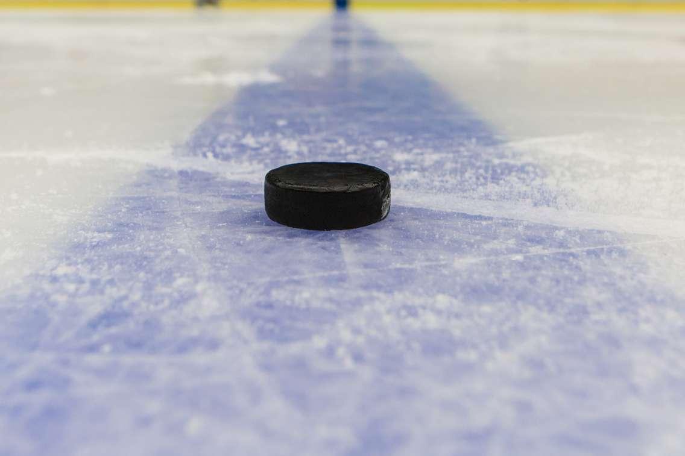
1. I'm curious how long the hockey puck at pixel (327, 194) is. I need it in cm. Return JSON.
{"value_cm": 7.6}
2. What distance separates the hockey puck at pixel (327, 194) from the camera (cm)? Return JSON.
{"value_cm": 63.1}
